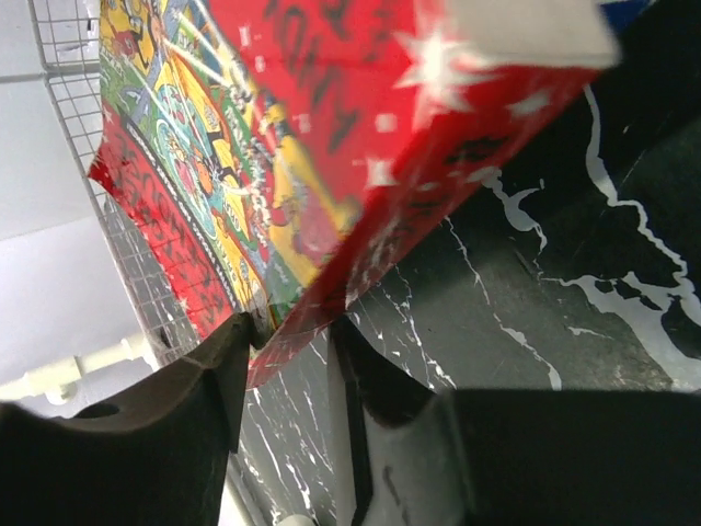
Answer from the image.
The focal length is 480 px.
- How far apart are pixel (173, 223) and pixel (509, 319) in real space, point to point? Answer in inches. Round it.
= 5
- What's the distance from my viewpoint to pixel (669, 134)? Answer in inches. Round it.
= 4
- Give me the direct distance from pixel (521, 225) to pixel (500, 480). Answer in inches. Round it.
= 5
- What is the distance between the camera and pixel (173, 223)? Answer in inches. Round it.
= 7
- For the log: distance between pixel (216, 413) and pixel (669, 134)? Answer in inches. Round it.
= 4
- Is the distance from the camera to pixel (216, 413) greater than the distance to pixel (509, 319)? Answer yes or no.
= no
